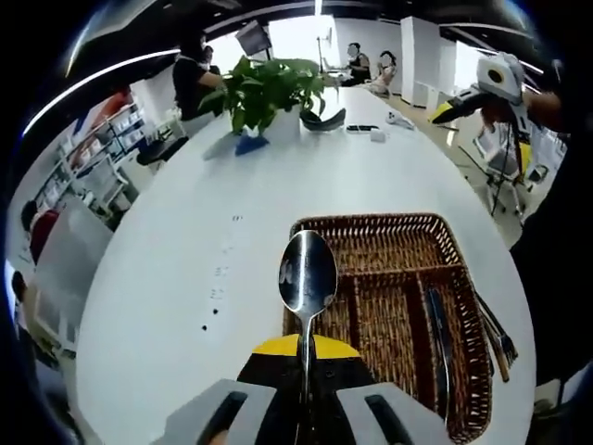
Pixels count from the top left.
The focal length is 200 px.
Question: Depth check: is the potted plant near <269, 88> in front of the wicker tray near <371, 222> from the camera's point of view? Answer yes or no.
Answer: no

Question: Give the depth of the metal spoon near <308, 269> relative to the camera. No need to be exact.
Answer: 13 cm

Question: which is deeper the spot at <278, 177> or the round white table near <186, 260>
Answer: the spot at <278, 177>

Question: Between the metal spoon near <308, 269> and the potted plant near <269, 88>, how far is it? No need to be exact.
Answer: 50 cm

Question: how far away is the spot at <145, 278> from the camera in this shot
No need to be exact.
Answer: 33 cm

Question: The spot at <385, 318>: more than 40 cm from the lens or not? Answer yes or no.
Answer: no

